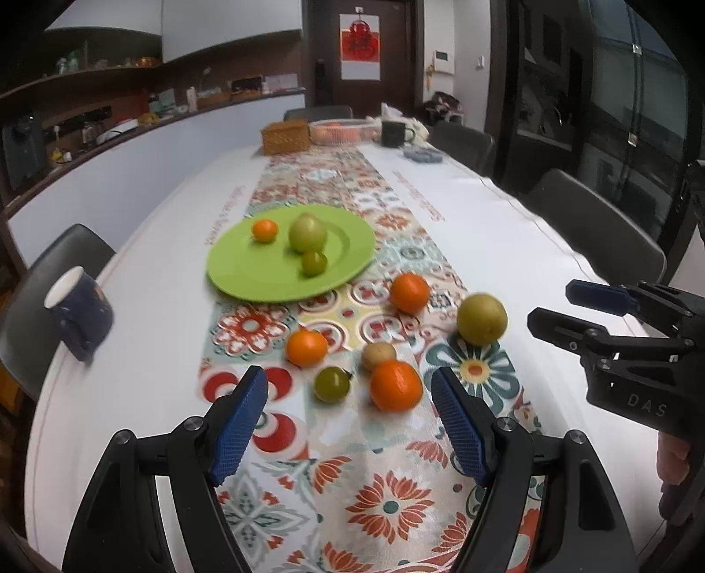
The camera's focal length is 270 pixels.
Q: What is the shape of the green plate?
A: Round and shallow
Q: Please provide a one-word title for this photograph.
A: Fruit
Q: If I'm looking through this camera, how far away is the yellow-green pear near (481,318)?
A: About 209 millimetres.
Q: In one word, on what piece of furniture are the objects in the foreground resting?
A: Table
